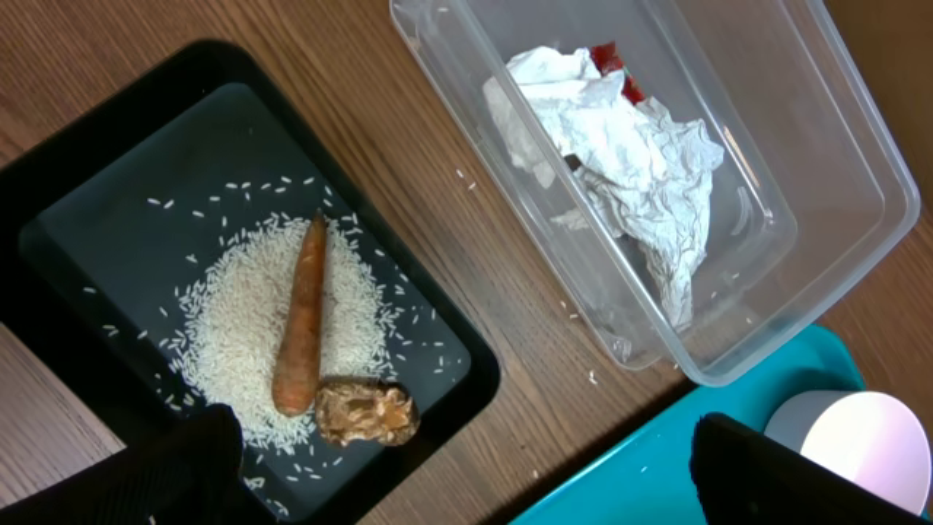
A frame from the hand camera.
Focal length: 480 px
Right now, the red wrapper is 29.7 cm from the gripper tips.
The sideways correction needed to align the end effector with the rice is 14.7 cm left.
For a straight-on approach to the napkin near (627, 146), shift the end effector 10.1 cm right and 0.8 cm up.
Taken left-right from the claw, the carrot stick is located 10.1 cm left.
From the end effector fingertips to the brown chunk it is 22.0 cm.
